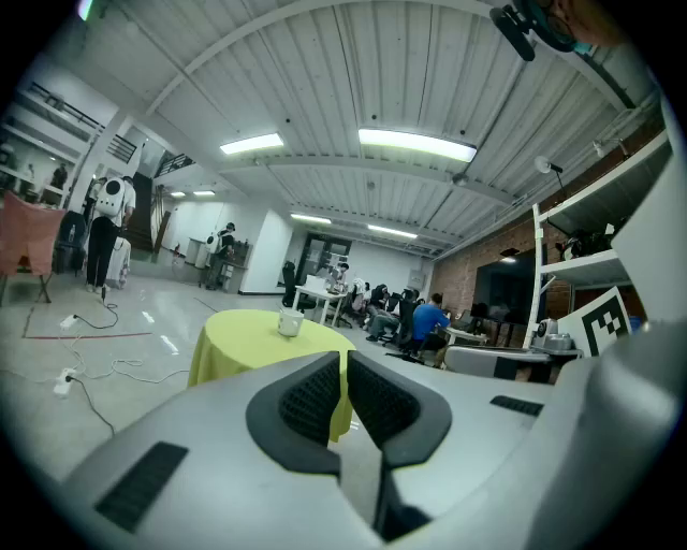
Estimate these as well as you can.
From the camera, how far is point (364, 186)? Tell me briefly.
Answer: Its depth is about 317 cm.
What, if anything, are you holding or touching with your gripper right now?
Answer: My gripper isn't holding or touching any object.
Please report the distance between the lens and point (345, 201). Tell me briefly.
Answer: I'd say 404 cm.
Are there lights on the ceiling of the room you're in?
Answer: Yes, several bright lights are on the ceiling.
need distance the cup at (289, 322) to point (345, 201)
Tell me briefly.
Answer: It's about 400 cm.
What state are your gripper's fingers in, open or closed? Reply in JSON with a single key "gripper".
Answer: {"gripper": "closed"}
